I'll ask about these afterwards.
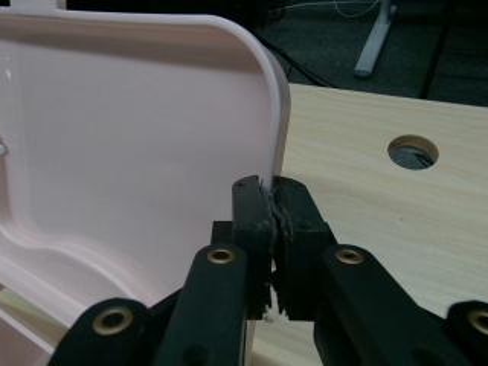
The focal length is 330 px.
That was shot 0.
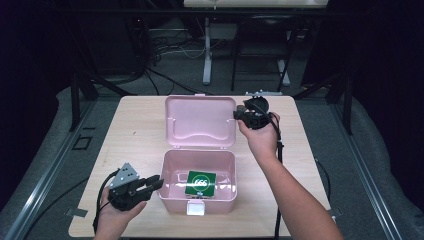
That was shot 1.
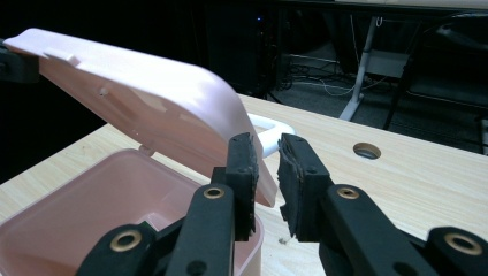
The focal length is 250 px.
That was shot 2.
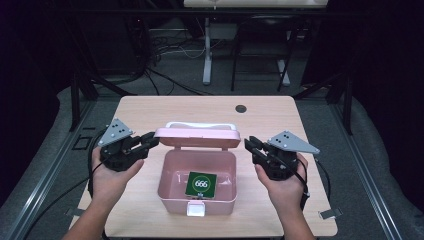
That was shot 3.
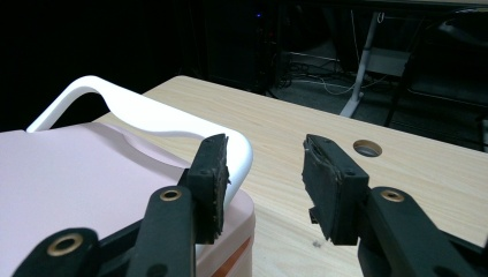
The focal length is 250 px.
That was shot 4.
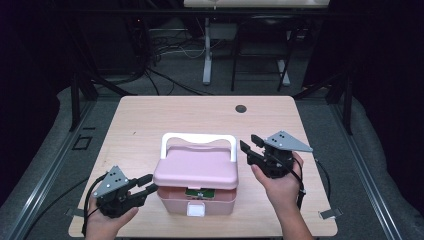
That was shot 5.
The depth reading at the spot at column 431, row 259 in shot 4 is 1.9 in.
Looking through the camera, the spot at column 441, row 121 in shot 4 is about 58.8 in away.
